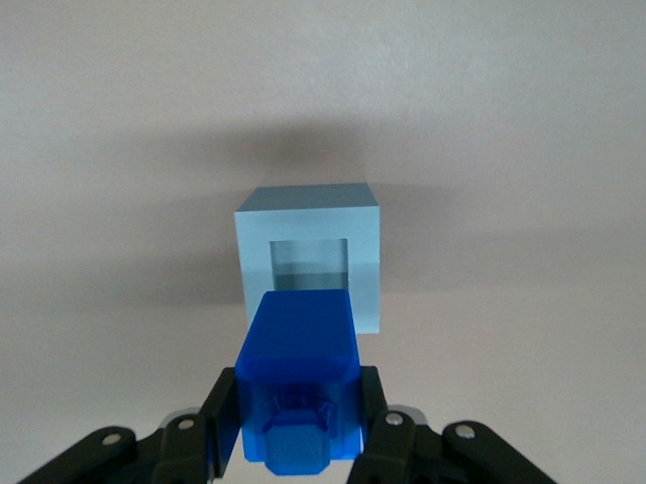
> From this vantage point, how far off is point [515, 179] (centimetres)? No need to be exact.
About 31 centimetres
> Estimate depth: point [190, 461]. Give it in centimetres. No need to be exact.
About 9 centimetres
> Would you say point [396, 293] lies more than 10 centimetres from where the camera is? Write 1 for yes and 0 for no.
1
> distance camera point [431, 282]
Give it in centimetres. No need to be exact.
About 34 centimetres
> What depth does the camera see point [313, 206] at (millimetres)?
About 246 millimetres
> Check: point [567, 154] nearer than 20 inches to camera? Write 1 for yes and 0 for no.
1
